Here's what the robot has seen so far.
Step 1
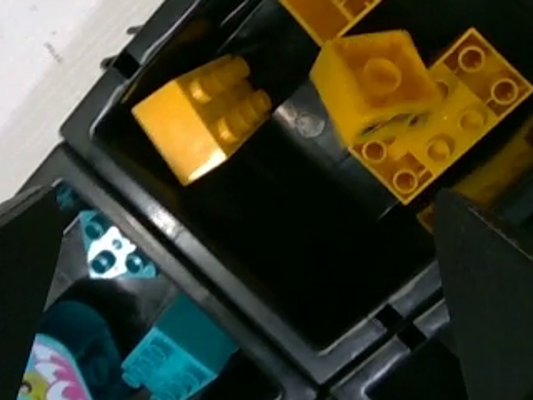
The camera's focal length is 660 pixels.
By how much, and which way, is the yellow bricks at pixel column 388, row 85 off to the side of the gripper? The lateral move that lines the hand up with the yellow bricks at pixel column 388, row 85 is 0.045 m to the right.
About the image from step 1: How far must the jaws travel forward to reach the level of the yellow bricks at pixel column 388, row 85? The yellow bricks at pixel column 388, row 85 lies ahead of the gripper tips, along the gripper axis, by 0.069 m.
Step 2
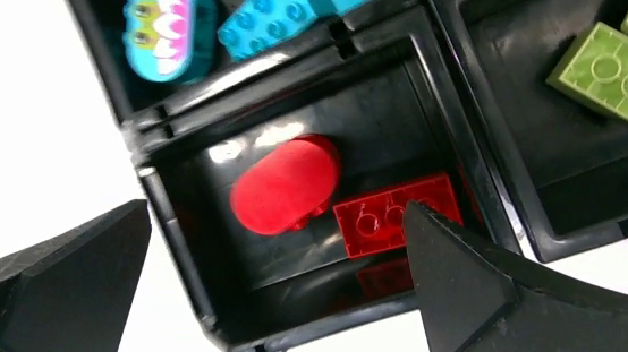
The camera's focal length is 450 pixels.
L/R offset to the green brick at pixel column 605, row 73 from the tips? The arm's lateral step to align the jaws with the green brick at pixel column 605, row 73 is 0.156 m to the right.
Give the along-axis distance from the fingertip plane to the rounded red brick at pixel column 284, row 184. In the gripper's forward direction, the gap from the tips to the rounded red brick at pixel column 284, row 184 measures 0.062 m.
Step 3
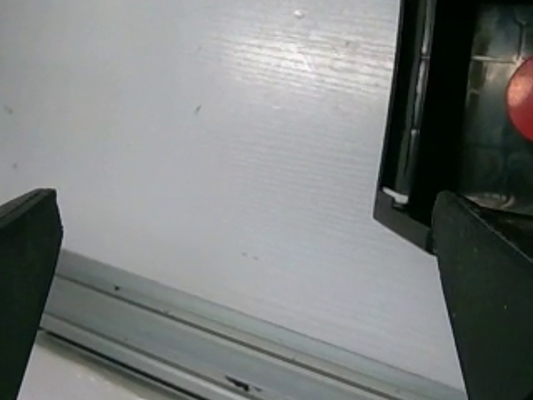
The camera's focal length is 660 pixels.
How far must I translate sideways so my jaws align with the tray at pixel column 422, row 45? The side offset from the fingertips to the tray at pixel column 422, row 45 works out to 0.070 m to the right.
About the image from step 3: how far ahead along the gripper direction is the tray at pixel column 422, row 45 Moving straight along its axis, the tool tip reaches the level of the tray at pixel column 422, row 45 after 0.124 m.
